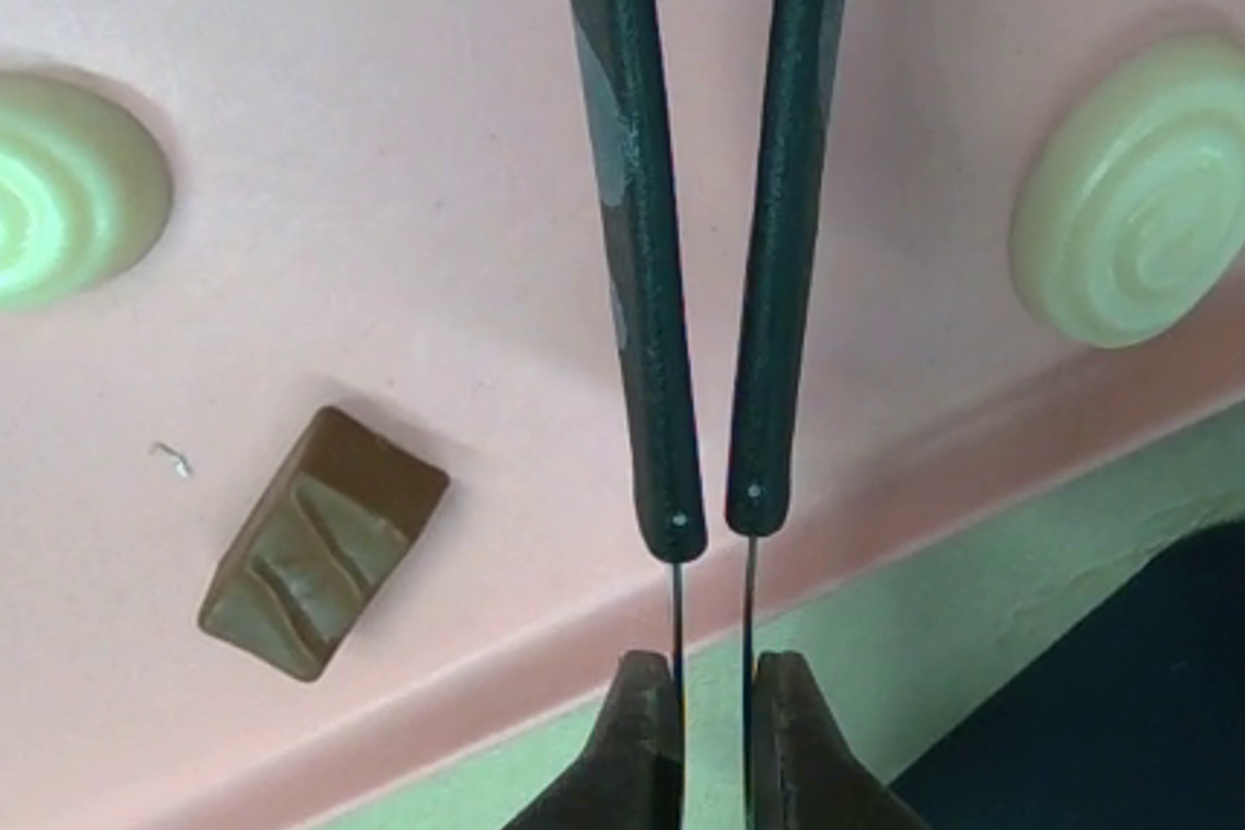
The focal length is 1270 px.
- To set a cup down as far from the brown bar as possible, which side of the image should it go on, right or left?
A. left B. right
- B. right
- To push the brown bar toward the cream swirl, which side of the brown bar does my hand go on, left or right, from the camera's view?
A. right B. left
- B. left
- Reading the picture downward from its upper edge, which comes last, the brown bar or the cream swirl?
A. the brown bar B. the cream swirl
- A. the brown bar
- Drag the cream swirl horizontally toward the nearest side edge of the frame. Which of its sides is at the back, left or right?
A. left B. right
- A. left
